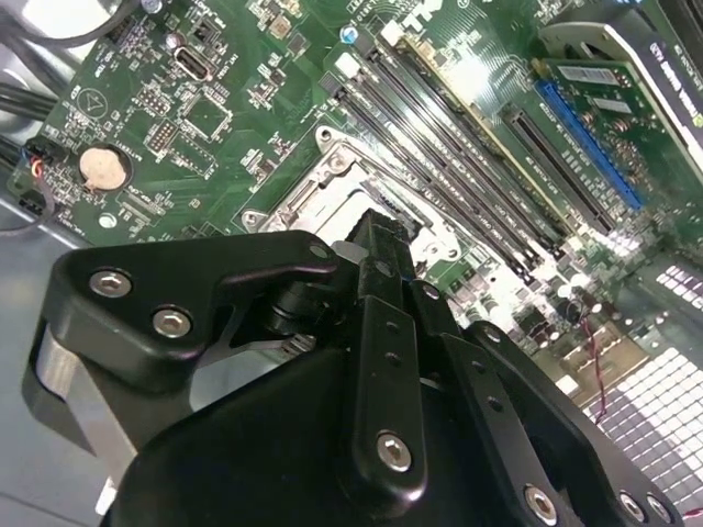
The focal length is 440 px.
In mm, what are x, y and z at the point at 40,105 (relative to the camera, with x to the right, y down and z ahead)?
(-143, -71, 198)

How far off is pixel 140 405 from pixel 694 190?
0.653 ft

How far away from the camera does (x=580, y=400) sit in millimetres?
258

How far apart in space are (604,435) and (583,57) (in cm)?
13.6

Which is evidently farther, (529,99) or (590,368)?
(590,368)

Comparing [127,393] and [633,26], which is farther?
[633,26]

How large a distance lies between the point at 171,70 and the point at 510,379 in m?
0.181

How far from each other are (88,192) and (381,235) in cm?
14.8

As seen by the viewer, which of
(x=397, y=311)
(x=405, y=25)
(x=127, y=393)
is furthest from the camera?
(x=405, y=25)

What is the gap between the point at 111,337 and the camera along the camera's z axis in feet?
0.221

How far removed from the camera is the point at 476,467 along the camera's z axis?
0.245ft

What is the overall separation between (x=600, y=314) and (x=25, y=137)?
0.329m

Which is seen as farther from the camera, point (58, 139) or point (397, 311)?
point (58, 139)

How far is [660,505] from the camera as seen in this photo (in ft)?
0.276

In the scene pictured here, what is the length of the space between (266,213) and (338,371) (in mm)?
148

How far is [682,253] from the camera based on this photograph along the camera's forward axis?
9.27 inches

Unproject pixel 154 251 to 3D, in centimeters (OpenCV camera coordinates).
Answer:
(-3.8, -0.2, 8.5)

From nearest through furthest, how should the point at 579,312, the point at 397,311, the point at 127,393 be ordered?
the point at 127,393
the point at 397,311
the point at 579,312

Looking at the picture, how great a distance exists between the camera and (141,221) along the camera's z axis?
0.217 metres

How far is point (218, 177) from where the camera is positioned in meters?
0.211

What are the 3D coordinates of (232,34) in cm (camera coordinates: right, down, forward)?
(-5.0, -9.6, 18.4)

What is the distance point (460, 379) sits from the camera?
9.0 centimetres

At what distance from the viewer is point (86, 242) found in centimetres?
22.0
